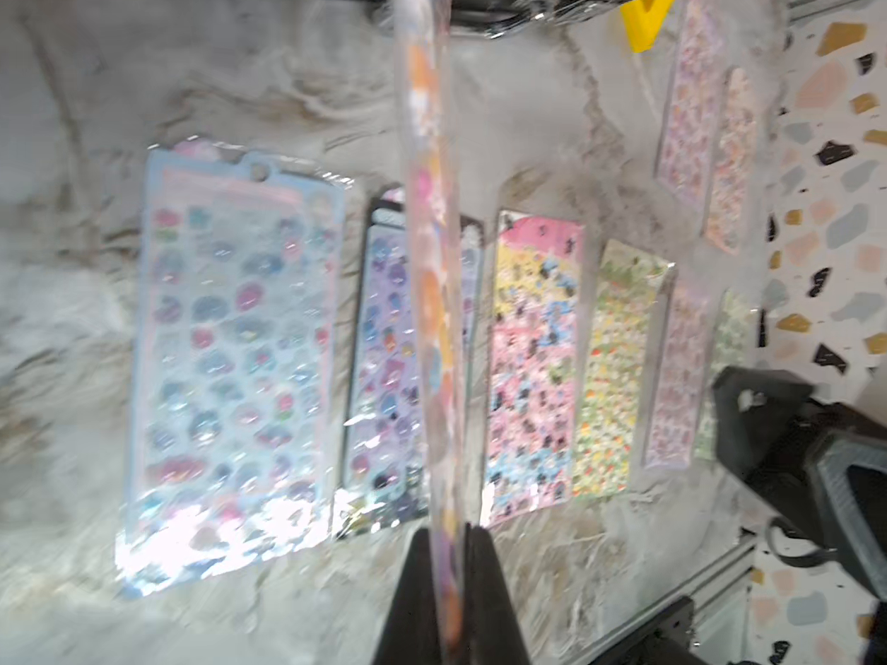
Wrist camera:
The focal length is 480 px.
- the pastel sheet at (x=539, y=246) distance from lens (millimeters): 364
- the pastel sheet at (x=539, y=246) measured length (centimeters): 21.5
